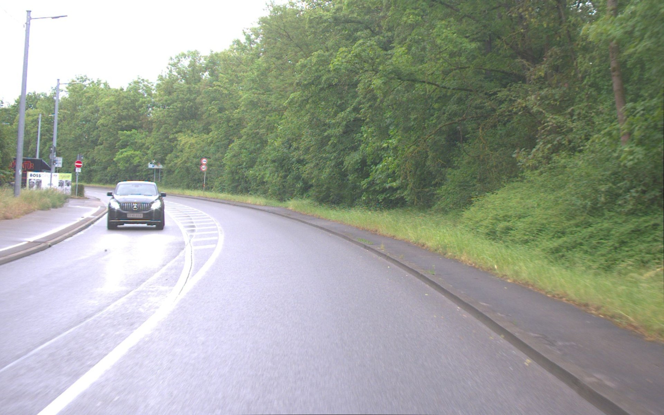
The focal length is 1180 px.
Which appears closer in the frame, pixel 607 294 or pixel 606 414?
pixel 606 414

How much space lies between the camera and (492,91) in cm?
3834

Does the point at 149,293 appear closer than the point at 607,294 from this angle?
No

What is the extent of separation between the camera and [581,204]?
80.2 feet

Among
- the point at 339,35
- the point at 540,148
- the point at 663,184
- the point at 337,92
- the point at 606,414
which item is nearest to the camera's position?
the point at 606,414

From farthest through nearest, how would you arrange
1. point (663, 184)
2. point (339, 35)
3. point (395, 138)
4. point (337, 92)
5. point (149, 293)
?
point (339, 35) > point (337, 92) > point (395, 138) > point (663, 184) > point (149, 293)

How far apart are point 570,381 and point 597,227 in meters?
14.3

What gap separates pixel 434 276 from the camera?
1939cm

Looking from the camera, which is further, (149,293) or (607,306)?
(149,293)

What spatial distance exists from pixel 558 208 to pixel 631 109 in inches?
112

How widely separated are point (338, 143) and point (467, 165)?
15.2 metres

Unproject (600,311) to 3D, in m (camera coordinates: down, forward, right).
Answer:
(1.27, 14.06, 3.22)

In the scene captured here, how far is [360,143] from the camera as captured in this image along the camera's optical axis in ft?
195

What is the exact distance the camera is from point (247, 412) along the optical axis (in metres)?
8.09

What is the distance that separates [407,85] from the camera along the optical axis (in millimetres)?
41961

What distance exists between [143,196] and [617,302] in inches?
1219

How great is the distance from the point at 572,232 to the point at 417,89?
74.3 feet

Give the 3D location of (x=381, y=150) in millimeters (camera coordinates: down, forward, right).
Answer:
(-2445, 55175, 2410)

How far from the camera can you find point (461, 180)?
140 ft

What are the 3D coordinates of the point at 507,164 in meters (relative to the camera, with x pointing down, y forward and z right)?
(-1.29, 39.99, 6.00)

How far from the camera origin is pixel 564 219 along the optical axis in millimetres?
23837

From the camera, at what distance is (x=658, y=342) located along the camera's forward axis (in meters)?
11.1

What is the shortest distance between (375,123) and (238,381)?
4732cm
